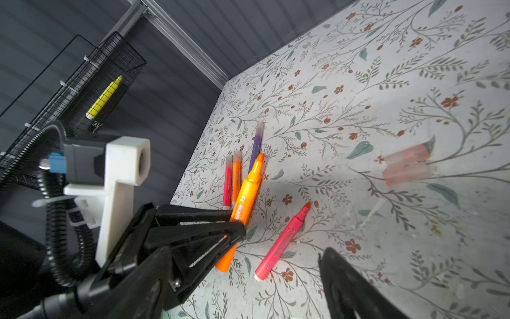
Would the gripper have to move left or right to meet the pink-red uncapped pen at (x=281, y=240)?
=> right
How far apart are the fingertips and the uncapped orange pen at (x=246, y=193)? No need to be exact.
=> That's about 72mm.
Moving forward 240mm along where it's aimed, does the hand stay short of the pink-red uncapped pen at (x=281, y=240)? Reply YES or NO.
=> NO.
